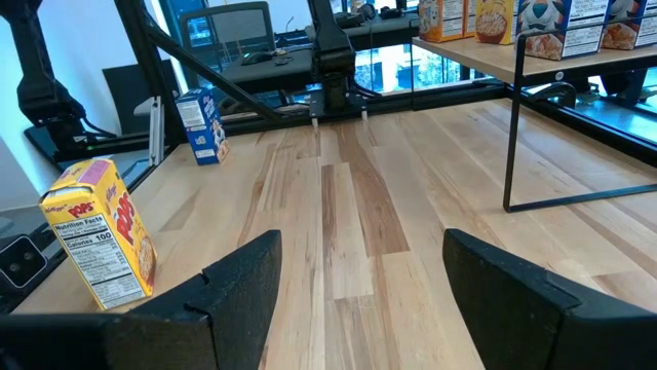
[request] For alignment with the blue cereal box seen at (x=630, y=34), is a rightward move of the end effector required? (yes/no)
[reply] Yes
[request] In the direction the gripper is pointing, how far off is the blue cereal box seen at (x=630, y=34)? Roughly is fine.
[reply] 25 cm in the pointing direction.
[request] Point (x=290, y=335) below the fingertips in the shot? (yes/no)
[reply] Yes.
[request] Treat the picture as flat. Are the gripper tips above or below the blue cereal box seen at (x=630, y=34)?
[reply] In the picture, the gripper tips are below the blue cereal box seen at (x=630, y=34).
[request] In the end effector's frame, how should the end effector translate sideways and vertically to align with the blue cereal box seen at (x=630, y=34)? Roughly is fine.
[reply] Shift 27 cm right and 8 cm up.
